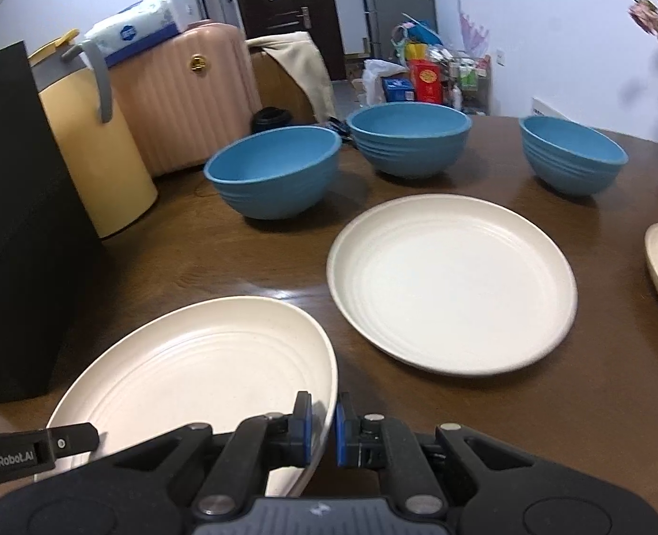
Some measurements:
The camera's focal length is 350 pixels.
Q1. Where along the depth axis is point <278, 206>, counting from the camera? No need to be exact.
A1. about 34 centimetres

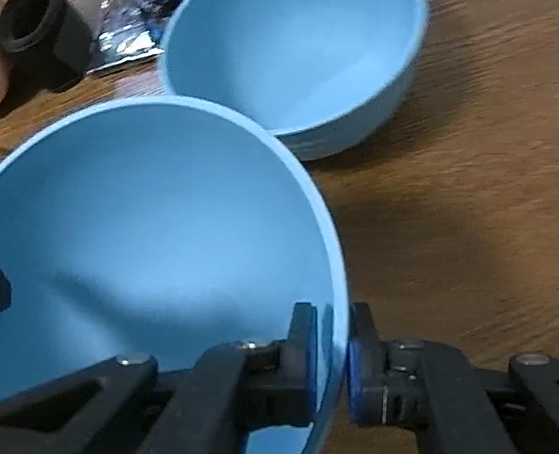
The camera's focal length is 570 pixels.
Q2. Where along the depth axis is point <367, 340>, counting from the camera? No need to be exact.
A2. about 10 centimetres

